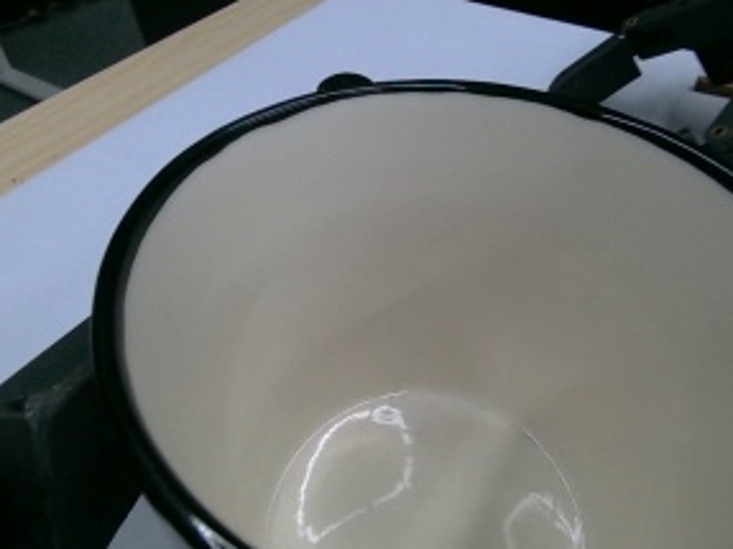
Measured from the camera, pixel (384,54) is 32.5 cm away.
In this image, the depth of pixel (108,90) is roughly 34.1 cm.
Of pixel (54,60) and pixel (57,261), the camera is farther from pixel (54,60).
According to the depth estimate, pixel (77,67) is 169.5 cm from the camera.
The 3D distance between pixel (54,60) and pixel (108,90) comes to 169.2 cm.
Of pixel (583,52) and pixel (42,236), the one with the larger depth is pixel (583,52).
